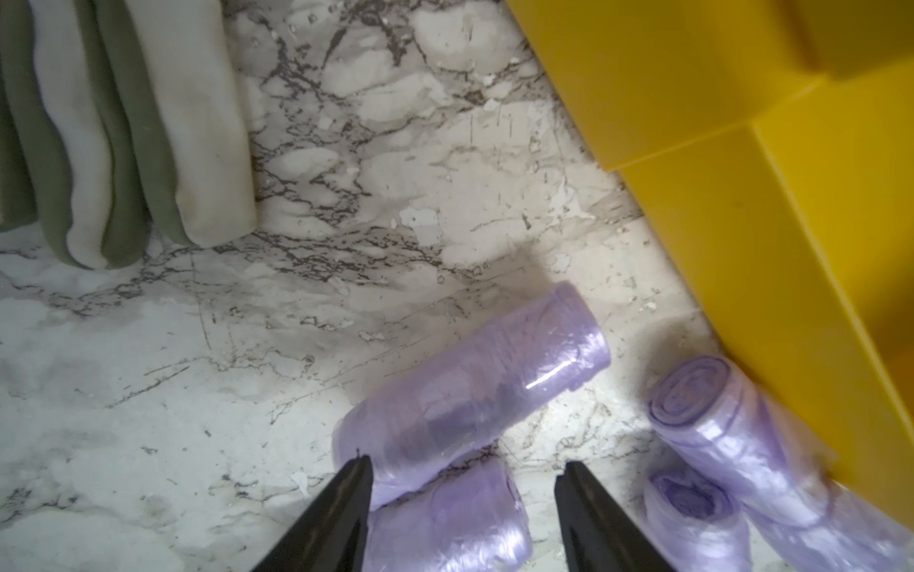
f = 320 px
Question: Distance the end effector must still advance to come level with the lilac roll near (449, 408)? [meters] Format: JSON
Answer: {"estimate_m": 0.018}

